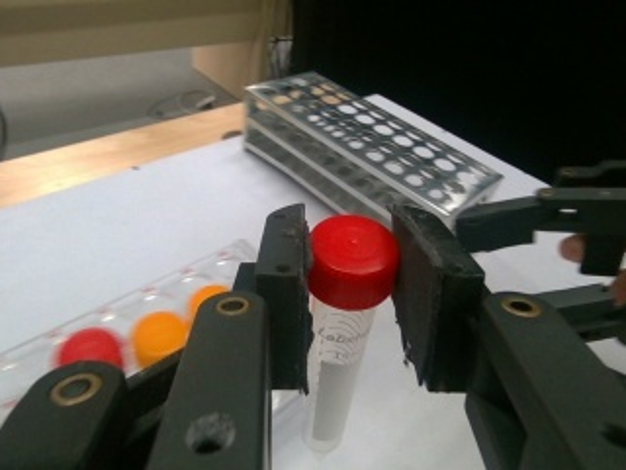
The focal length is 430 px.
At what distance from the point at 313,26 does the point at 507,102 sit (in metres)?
0.720

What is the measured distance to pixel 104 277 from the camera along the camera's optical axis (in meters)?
0.315

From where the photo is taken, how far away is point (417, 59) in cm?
121.5

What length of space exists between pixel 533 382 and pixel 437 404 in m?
0.253

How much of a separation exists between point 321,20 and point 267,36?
43.7 centimetres

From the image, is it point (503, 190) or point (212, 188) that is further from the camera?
point (503, 190)

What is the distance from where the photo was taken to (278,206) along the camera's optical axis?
41.4 centimetres

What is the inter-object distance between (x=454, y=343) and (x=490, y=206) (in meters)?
0.147

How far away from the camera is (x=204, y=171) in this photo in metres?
0.436

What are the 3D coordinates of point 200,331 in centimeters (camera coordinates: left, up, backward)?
(1.8, -1.5, -6.6)

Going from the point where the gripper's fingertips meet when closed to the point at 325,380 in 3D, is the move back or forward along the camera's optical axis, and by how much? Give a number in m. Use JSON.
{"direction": "forward", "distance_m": 0.027}

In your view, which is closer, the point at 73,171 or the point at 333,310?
the point at 333,310

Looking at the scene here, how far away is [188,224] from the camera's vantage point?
37.4 centimetres

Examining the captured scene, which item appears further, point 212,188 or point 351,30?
point 351,30

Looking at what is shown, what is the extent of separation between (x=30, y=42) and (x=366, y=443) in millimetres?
1527

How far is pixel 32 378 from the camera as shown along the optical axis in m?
0.182

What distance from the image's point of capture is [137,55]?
7.806ft

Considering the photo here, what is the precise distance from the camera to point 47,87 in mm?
1956

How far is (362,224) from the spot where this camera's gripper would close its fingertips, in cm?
1.3

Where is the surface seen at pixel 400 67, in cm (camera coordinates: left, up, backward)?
(-25.9, 49.9, -126.9)

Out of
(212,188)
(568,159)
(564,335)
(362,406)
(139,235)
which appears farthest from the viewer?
(568,159)

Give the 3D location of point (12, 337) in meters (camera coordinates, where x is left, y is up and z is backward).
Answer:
(0.193, -0.066, -0.267)

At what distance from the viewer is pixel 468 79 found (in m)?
1.113

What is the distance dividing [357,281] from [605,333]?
11.7 cm

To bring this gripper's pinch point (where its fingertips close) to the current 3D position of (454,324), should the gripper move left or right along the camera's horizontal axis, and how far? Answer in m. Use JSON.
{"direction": "right", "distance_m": 0.019}

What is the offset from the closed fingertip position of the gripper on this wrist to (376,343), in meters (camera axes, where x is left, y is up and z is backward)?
(-0.039, -0.072, -0.200)

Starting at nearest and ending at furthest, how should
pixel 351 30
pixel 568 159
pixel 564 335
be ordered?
pixel 564 335 < pixel 568 159 < pixel 351 30
